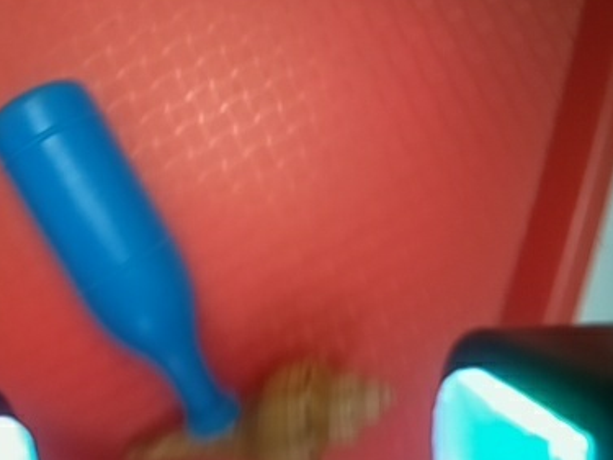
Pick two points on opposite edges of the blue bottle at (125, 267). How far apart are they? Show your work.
Actual size ≈ 12.4 cm
Edge pixels: (26, 94), (219, 432)
Size in the image = √((219 − 26)² + (432 − 94)²) = 389 px
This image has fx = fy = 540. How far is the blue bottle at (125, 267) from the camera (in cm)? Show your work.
Depth = focal length × actual size ÷ size in the image = 540 × 12.4 ÷ 389 = 17.2 cm
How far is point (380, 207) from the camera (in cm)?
19.1
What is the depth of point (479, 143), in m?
0.193
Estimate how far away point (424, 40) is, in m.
0.191
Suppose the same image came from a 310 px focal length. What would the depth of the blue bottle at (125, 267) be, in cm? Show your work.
Depth = focal length × actual size ÷ size in the image = 310 × 12.4 ÷ 389 = 9.9 cm
